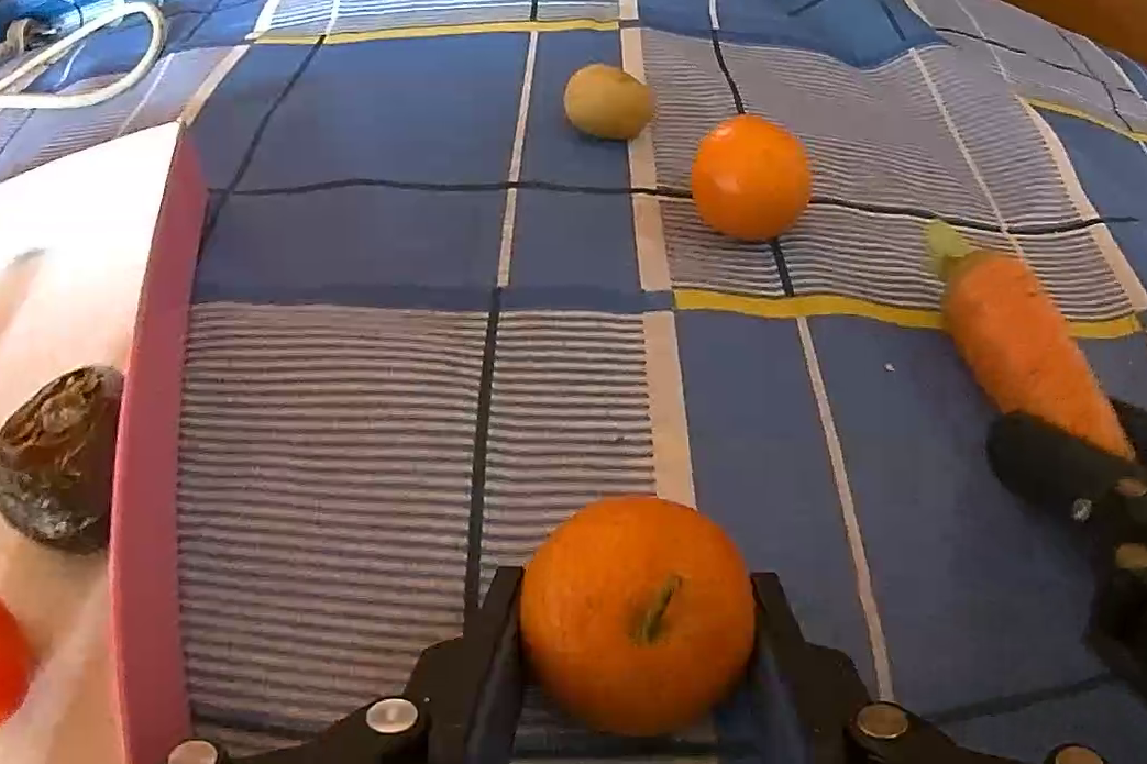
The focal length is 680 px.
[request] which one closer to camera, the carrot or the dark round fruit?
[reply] Pretty sure it's the dark round fruit.
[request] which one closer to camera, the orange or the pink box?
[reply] Pretty sure it's the orange.
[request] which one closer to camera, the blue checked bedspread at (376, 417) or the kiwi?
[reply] Pretty sure it's the blue checked bedspread.
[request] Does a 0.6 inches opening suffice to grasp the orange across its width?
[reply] no
